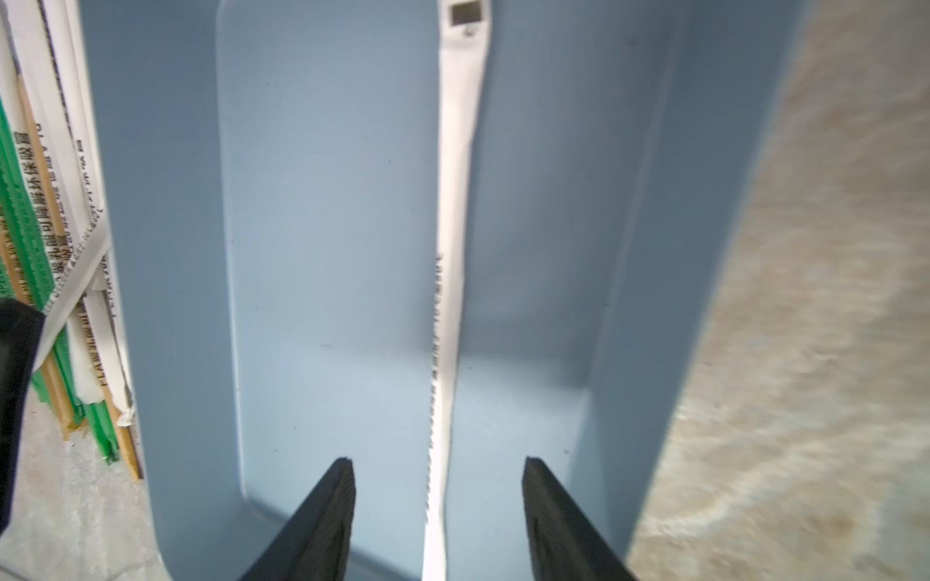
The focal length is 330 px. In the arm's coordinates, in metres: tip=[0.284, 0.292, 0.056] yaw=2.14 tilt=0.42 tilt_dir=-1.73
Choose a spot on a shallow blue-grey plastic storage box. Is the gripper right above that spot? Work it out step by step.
Shallow blue-grey plastic storage box: at (266, 107)
Where the gripper would land: (481, 412)
Error right in the picture ~ -0.088 m
Error up in the picture ~ 0.110 m
Picture right, in the arm's axes = (cos(yaw), sin(yaw)) = (cos(2.14), sin(2.14)) = (-0.539, 0.842)
Picture up, in the arm's axes = (-sin(yaw), cos(yaw)) = (-0.842, -0.539)
Move = error right * picture right + error up * picture up = -0.088 * (-0.539, 0.842) + 0.110 * (-0.842, -0.539) = (-0.045, -0.133) m
Goal = tip + move = (0.284, 0.292) + (-0.045, -0.133) = (0.239, 0.159) m
Distance to move = sqrt((-0.045)**2 + (-0.133)**2) = 0.140 m
Lined up (within 0.02 m)? 0.140 >= 0.02, so no
